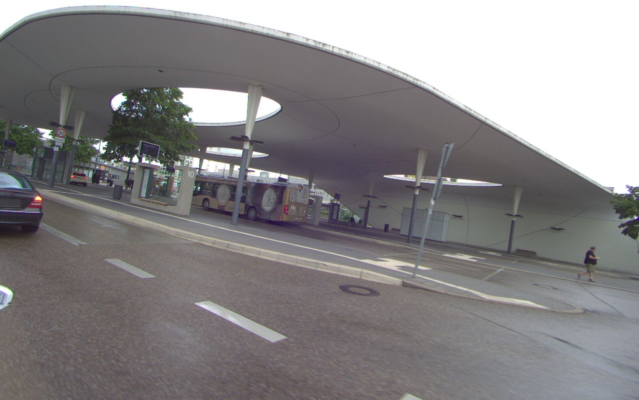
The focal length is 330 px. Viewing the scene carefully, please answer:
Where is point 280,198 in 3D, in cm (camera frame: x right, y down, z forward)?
(-287, -70, 2331)

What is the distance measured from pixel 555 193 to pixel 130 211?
3575cm

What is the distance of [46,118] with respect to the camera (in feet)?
126

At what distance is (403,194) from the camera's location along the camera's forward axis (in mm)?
48966

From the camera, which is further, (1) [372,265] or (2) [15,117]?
(2) [15,117]

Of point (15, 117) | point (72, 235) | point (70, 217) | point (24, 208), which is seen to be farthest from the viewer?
point (15, 117)

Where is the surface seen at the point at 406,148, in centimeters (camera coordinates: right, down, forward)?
(638, -431, 2452)

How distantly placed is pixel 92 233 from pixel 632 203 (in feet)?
112

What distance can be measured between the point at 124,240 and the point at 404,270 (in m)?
7.96

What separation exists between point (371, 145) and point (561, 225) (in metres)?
27.8

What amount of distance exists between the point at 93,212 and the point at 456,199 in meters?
41.4

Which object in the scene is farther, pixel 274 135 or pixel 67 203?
pixel 274 135

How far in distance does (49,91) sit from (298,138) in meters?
19.4

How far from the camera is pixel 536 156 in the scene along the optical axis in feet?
74.1

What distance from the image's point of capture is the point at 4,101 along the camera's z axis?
106 ft

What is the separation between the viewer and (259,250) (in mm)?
9147

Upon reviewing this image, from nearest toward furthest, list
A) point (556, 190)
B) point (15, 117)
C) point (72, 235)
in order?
1. point (72, 235)
2. point (556, 190)
3. point (15, 117)

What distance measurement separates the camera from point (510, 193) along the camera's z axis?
37.2 meters

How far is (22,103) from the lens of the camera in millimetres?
32171

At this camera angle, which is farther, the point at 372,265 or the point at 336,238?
the point at 336,238

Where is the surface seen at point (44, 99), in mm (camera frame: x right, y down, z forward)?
(-24256, -9192, 28774)

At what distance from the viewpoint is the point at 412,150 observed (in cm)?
2473

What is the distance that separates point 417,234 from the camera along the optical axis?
114 ft
